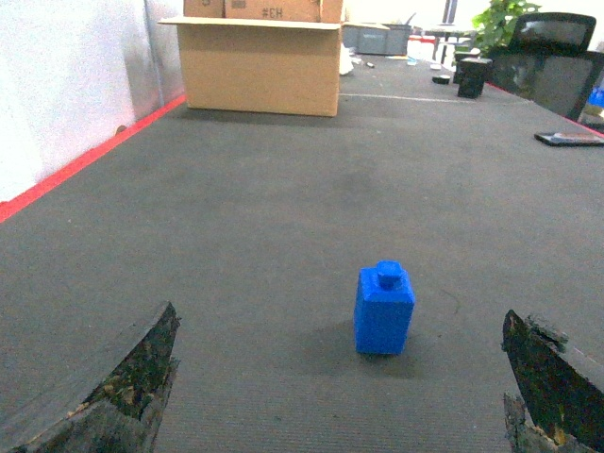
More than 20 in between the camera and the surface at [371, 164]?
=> yes
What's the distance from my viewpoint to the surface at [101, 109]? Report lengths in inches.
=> Depth: 34.6 in.
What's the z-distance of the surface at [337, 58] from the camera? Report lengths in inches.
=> About 41.0 in from the camera.
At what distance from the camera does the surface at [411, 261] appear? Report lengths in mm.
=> 503 mm, roughly.
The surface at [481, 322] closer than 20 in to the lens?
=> yes
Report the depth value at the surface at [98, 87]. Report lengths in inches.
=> About 34.1 in from the camera.
